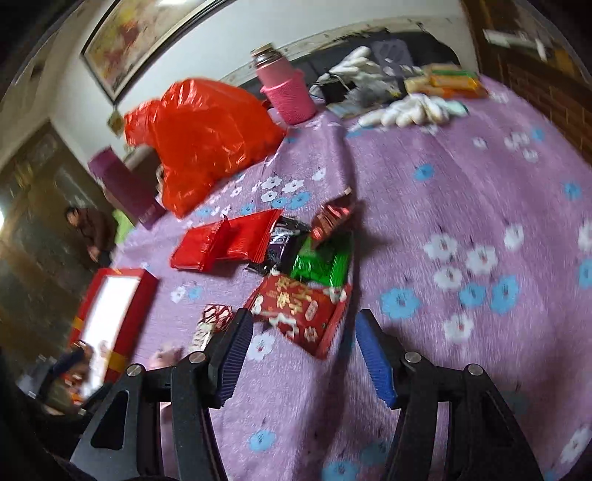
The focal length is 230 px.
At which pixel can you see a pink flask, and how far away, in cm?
(285, 89), 34.0 cm

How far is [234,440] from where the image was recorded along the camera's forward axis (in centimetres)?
11.6

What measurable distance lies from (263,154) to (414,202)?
0.260m

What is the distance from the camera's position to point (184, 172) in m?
0.326

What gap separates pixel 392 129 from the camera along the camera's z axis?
0.251m

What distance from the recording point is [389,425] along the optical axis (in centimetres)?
9.2

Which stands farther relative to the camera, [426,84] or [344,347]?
[426,84]

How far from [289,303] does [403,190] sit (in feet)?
0.469

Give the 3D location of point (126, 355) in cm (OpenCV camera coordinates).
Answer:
(-22.6, 13.0, 20.6)

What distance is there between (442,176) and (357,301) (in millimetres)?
144

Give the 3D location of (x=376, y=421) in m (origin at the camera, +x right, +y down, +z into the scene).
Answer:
(0.042, 0.093, 0.097)

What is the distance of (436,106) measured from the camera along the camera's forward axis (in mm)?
204

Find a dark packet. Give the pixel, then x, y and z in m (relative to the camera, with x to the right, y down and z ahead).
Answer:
(285, 241), at (-0.014, -0.011, 0.187)

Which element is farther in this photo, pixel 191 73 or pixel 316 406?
pixel 191 73

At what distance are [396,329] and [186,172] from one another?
1.211 ft

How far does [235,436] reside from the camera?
117 millimetres

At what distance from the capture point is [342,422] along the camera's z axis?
0.104 meters

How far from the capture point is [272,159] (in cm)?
31.6

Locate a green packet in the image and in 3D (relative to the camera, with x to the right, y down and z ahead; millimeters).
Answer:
(322, 259), at (15, 4, 161)

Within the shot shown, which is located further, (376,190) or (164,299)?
(164,299)
